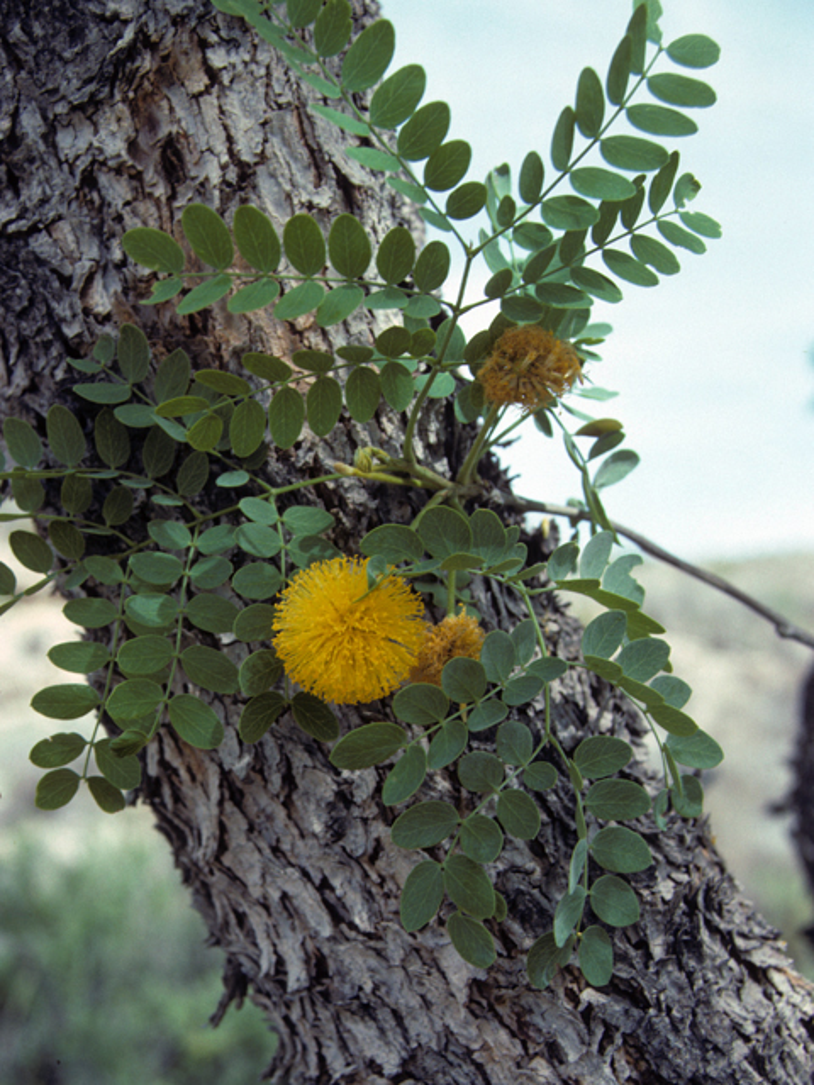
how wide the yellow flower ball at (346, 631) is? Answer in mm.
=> approximately 26 millimeters
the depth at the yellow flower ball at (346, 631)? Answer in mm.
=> approximately 160 millimeters
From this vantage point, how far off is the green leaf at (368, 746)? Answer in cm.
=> approximately 16.2 centimeters
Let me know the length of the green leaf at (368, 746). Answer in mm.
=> approximately 14 millimeters
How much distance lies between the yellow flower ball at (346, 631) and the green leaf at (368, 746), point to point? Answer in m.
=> approximately 0.022 meters
